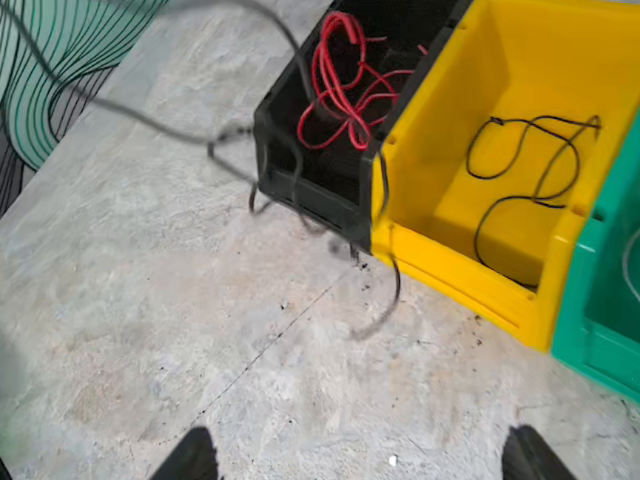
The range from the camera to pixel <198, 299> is 43 centimeters.
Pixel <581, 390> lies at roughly 27 centimeters from the camera.
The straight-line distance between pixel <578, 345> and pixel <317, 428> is 17 centimeters.
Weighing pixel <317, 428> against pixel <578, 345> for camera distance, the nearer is pixel <578, 345>.
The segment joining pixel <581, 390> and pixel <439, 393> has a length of 8 centimeters.
